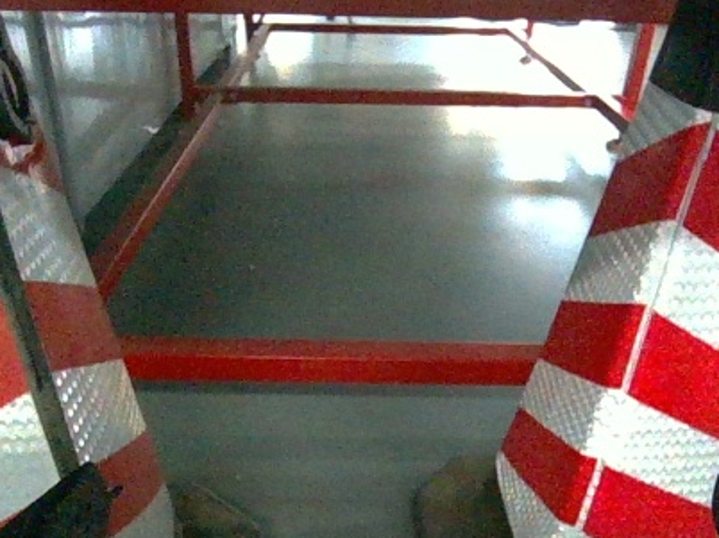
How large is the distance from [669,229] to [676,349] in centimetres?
8.8

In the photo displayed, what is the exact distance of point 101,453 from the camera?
18.70 inches

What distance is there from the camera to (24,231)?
41.0 centimetres

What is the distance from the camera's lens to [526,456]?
2.158ft

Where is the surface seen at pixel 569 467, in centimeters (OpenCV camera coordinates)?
(16.8, 16.0, 56.9)

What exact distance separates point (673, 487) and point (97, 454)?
0.428 meters

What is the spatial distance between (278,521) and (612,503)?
39.0 centimetres

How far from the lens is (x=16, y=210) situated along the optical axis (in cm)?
40.3

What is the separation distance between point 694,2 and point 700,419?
290mm

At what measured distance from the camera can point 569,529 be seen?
56.8 centimetres

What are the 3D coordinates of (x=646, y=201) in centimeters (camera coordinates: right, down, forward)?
(20.0, -4.7, 51.1)

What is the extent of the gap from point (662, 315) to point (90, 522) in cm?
48.0

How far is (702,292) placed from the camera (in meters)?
0.496

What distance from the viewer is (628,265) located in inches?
20.63

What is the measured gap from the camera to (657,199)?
1.631 ft

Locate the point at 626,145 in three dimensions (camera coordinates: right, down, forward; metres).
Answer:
(0.199, -0.091, 0.550)

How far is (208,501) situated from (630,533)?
42.0 cm

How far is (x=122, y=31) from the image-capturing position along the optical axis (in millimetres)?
1535
